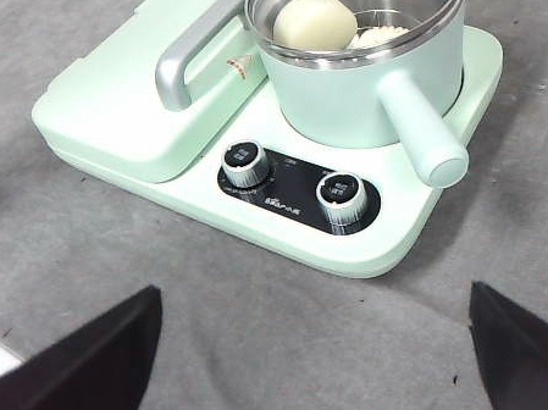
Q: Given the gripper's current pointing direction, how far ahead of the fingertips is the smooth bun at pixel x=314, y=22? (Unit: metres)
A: 0.329m
